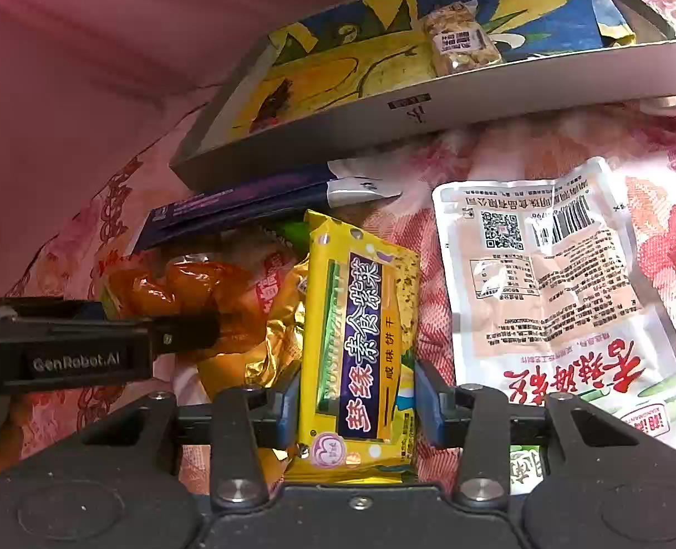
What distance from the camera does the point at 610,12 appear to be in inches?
8.34

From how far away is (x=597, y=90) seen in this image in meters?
0.178

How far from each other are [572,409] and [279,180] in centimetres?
20.8

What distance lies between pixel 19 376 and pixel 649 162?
0.288 metres

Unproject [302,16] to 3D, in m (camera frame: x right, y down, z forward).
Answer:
(-0.049, -0.326, 0.452)

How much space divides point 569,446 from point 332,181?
195mm

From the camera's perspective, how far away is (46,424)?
0.247m

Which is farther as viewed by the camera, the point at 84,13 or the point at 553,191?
the point at 84,13

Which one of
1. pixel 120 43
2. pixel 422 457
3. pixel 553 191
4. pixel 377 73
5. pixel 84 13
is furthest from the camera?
pixel 120 43

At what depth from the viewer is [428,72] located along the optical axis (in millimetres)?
276

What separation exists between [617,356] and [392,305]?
0.301 ft

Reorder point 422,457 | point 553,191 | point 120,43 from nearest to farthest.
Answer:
1. point 422,457
2. point 553,191
3. point 120,43

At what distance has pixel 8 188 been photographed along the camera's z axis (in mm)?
439

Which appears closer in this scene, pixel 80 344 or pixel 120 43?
pixel 80 344

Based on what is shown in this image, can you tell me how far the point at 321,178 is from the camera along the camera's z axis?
9.32 inches

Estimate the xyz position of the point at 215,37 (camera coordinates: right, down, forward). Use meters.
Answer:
(-0.152, -0.287, 0.429)

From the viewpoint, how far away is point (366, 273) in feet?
0.480

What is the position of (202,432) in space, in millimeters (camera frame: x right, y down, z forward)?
(-32, 36, 87)

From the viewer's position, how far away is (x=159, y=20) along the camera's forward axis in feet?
1.268

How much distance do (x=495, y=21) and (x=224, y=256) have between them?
30.0 centimetres

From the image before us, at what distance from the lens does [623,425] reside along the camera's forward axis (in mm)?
67

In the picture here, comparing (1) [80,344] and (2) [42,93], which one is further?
(2) [42,93]

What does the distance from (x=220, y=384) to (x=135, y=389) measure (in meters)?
0.084
